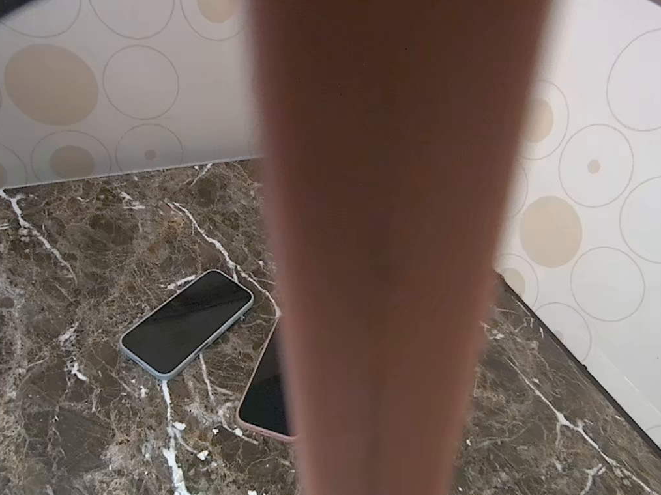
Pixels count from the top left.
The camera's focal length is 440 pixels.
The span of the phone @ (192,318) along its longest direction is 15 cm.
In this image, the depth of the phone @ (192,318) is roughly 52 cm.
